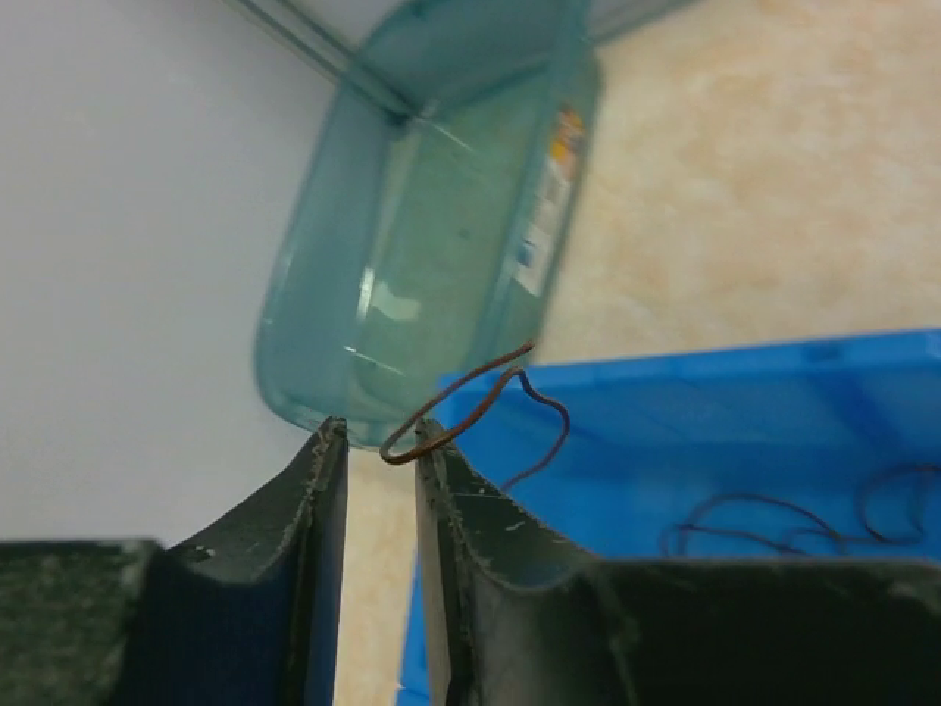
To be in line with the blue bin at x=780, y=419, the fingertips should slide 17 centimeters right.
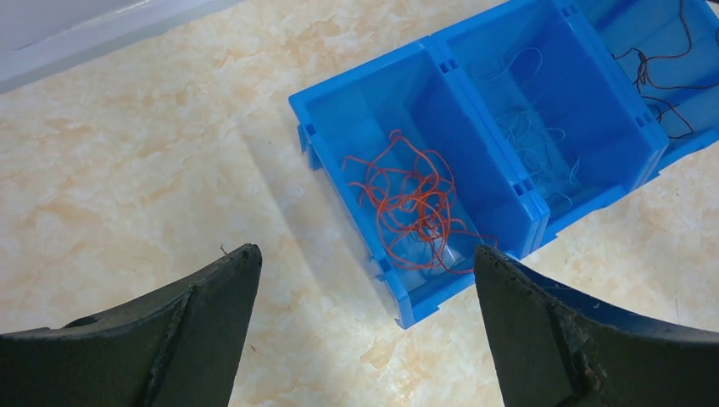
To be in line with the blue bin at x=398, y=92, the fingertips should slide 3 centimeters right.
